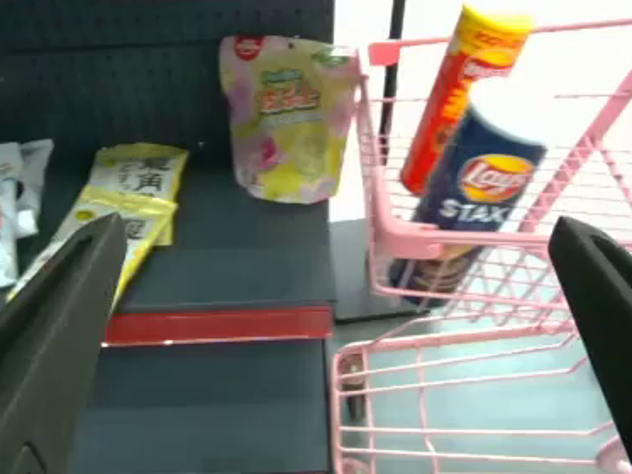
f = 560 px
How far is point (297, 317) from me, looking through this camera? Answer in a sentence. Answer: The range from the camera to point (297, 317) is 65.0 centimetres.
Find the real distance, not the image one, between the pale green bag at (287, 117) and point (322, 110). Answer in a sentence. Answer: The vector from the pale green bag at (287, 117) to point (322, 110) has a length of 4.5 centimetres.
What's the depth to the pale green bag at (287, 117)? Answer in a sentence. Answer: Along the camera's viewing axis, the pale green bag at (287, 117) is 69.7 centimetres out.
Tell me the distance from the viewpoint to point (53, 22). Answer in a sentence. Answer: Point (53, 22) appears at a camera distance of 67.9 centimetres.
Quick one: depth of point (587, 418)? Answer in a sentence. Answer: Seen from the camera, point (587, 418) lies at a depth of 111.0 centimetres.
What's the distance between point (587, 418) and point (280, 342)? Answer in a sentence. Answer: The straight-line distance between point (587, 418) and point (280, 342) is 62.7 centimetres.
